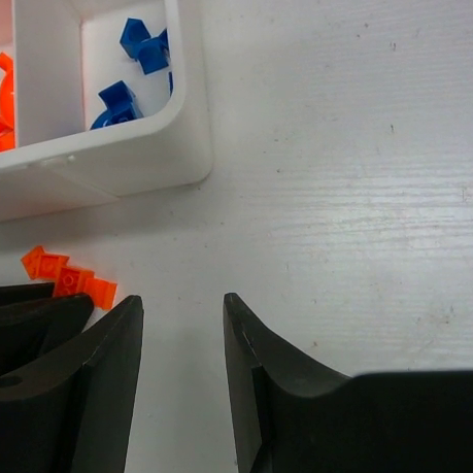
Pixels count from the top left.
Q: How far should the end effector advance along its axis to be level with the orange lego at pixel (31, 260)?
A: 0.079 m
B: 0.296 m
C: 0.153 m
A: A
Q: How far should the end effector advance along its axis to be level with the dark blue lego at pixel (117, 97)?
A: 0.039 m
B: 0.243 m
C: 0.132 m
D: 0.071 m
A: C
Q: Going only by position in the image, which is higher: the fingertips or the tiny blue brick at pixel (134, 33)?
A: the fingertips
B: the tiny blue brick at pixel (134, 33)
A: B
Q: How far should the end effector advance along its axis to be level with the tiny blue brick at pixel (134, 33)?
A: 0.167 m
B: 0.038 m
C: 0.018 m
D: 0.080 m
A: A
